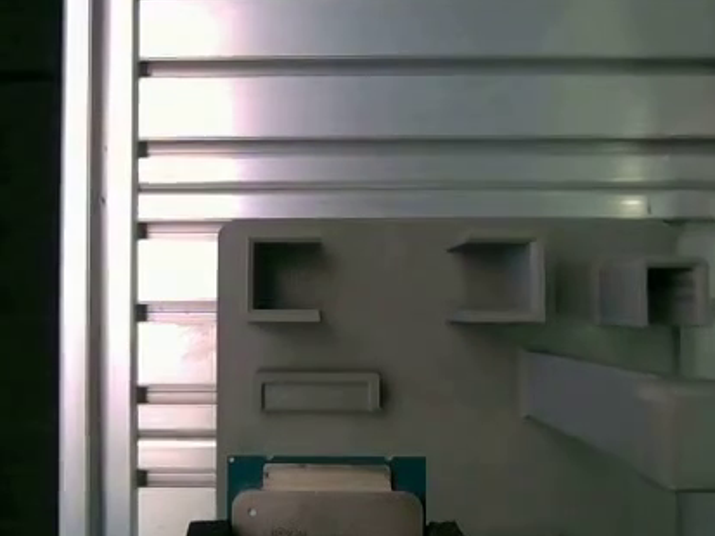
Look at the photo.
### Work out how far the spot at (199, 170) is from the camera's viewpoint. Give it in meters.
About 0.331 m.

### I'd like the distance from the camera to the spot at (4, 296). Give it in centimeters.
Estimated at 111.0 cm.

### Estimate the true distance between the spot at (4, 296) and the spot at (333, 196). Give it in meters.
It comes to 0.976 m.

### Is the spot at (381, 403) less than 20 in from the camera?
Yes

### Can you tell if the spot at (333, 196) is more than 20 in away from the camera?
No

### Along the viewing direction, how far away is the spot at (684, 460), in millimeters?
About 192 mm.

